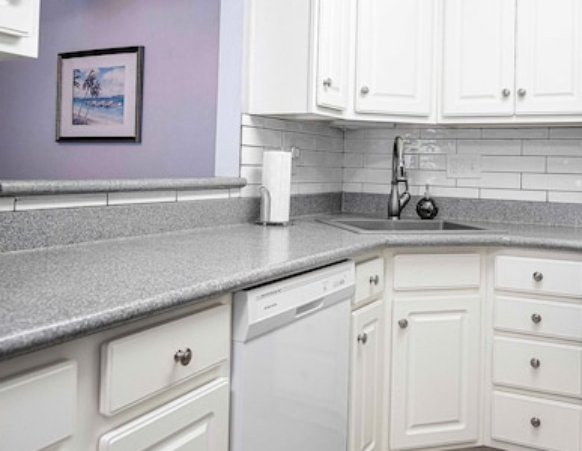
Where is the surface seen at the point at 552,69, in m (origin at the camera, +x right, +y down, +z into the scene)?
(1.12, -0.66, 2.51)

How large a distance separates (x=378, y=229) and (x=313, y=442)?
4.31 ft

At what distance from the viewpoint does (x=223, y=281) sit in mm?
1379

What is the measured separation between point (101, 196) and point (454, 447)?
5.41 ft

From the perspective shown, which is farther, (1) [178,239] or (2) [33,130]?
(2) [33,130]

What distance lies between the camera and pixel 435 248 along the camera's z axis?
7.67ft

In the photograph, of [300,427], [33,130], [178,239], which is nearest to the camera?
[300,427]

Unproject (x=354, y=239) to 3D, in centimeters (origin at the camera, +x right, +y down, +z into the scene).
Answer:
(23, 5, 217)

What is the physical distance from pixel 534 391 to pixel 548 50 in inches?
55.1

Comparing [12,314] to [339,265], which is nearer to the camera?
[12,314]

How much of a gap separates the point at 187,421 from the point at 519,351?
1500 mm

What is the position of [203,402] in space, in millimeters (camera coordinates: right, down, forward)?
(-191, 386, 1396)

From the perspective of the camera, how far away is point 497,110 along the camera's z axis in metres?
2.64

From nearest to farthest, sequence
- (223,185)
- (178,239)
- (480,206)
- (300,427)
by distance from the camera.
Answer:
1. (300,427)
2. (178,239)
3. (223,185)
4. (480,206)

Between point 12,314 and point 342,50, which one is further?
point 342,50

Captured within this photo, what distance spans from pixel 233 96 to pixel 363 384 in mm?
1264

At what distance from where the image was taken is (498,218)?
9.62 ft

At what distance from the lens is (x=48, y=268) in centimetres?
146

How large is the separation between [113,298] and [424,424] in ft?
5.33

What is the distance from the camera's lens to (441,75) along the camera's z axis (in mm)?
2753

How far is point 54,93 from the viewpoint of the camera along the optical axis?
4192 millimetres

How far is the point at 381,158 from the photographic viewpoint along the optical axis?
10.7 feet

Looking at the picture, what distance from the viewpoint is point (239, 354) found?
1490 mm
